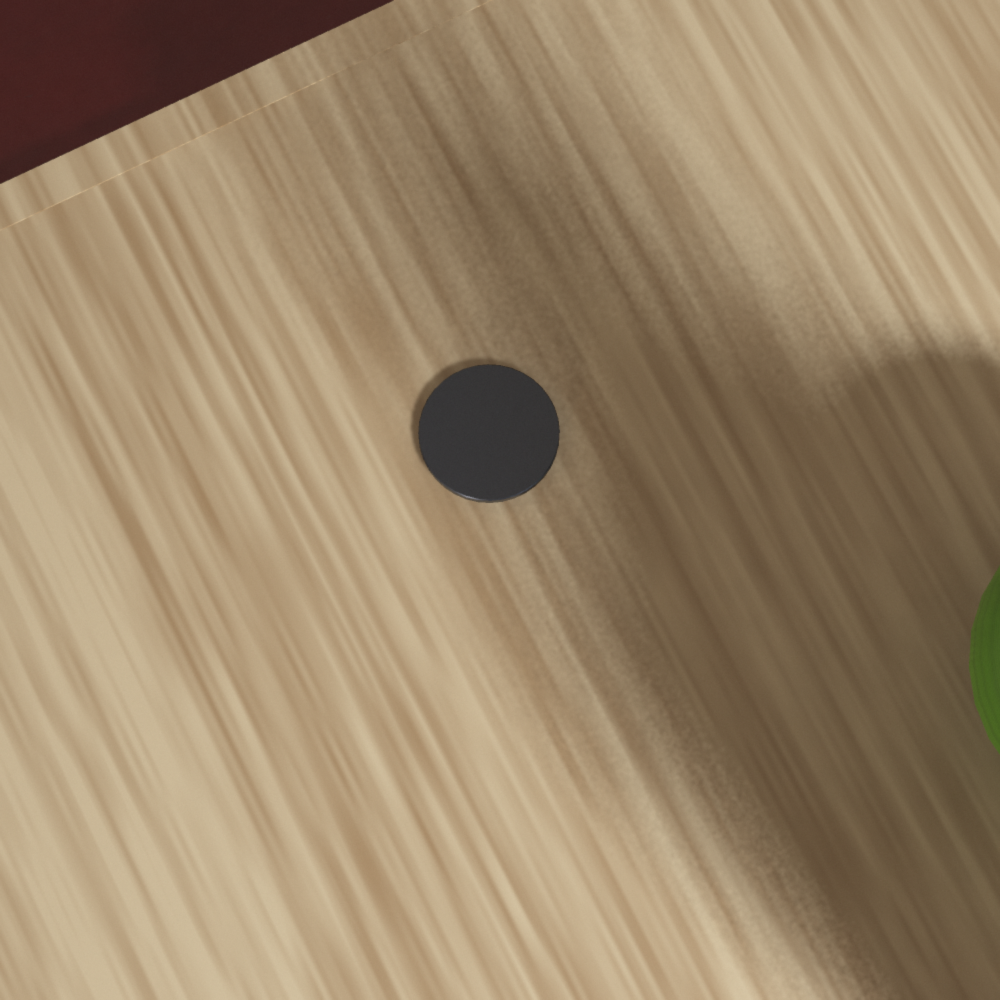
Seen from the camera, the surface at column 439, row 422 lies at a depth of 19.9 in.
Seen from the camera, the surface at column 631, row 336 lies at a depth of 20.1 in.
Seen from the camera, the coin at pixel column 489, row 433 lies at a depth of 19.8 in.
